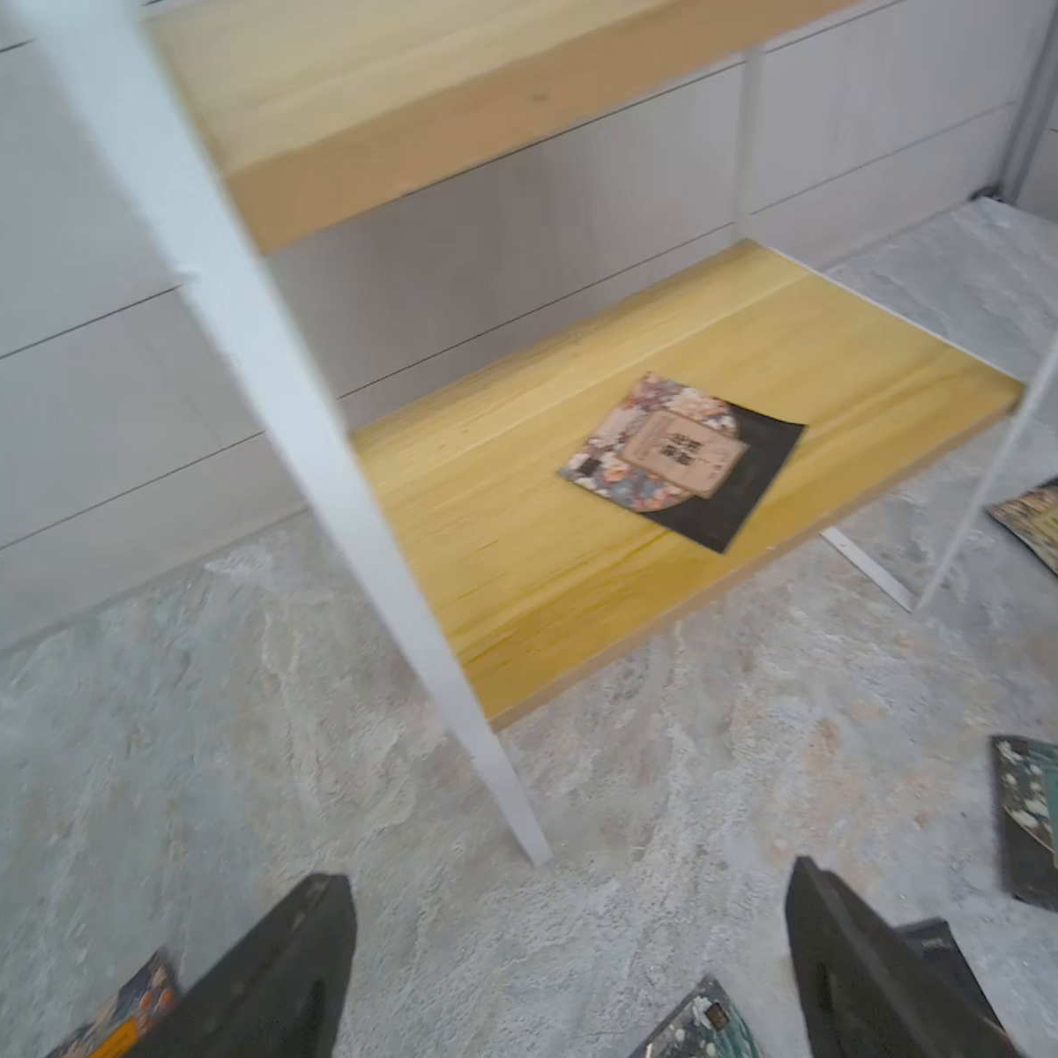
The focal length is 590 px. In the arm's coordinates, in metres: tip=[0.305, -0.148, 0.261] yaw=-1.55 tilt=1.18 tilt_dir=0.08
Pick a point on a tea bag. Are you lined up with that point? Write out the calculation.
Tea bag: at (676, 455)
Where the gripper would land if lowered vertically: (654, 1025)
Gap right in the picture ≈ 0.036 m
Gap up in the picture ≈ 0.180 m
Picture right, in the arm's axes = (cos(yaw), sin(yaw)) = (cos(-1.55), sin(-1.55)) = (0.021, -1.000)
Picture up, in the arm's axes = (-sin(yaw), cos(yaw)) = (1.000, 0.021)
Move = gap right · picture right + gap up · picture up = 0.036 · (0.021, -1.000) + 0.180 · (1.000, 0.021) = (0.181, -0.032) m
Target = tip + move = (0.305, -0.148) + (0.181, -0.032) = (0.486, -0.180) m
Distance to move = √(0.181² + (-0.032)²) = 0.184 m
Lined up (within 0.02 m)? 0.184 ≥ 0.02, so no
